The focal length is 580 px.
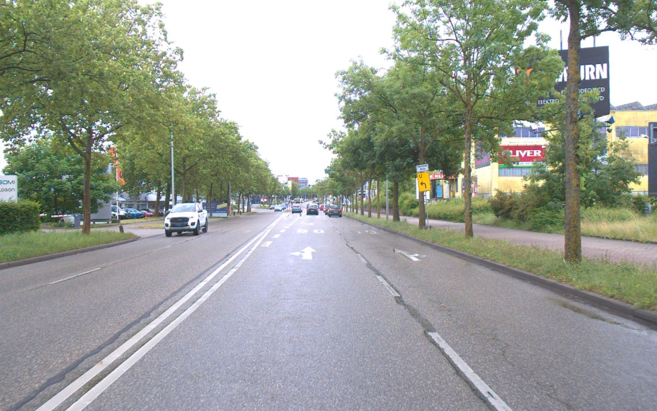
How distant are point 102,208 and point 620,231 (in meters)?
35.0

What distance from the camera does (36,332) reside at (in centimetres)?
738

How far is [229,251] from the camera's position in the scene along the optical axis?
19.5 meters

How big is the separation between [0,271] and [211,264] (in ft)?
19.9

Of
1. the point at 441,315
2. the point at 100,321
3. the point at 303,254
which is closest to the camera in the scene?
the point at 100,321

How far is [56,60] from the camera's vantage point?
725 inches

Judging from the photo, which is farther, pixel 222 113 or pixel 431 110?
pixel 222 113

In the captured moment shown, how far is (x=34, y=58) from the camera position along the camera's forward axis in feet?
59.6

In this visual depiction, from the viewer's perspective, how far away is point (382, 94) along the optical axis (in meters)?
29.2

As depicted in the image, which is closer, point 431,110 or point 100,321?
point 100,321

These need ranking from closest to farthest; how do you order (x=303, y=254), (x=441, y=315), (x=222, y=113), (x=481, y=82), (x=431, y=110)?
(x=441, y=315) → (x=303, y=254) → (x=481, y=82) → (x=431, y=110) → (x=222, y=113)

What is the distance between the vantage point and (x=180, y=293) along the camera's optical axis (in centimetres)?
1011

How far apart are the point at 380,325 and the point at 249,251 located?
12.3 meters

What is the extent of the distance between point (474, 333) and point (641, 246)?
45.3 feet

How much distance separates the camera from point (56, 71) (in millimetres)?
17889

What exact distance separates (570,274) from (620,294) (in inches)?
81.2

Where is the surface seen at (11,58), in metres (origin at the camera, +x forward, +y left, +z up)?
(20.59, 11.21, 4.94)

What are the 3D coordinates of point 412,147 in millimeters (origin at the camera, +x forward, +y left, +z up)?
(36434, -5261, 3483)

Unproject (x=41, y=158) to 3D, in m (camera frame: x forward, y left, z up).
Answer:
(41.12, 20.23, 3.17)

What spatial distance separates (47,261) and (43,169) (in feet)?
80.6

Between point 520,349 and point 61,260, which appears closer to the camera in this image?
point 520,349

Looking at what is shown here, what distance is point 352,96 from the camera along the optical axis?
28.1 metres

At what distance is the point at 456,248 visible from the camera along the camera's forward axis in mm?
20287
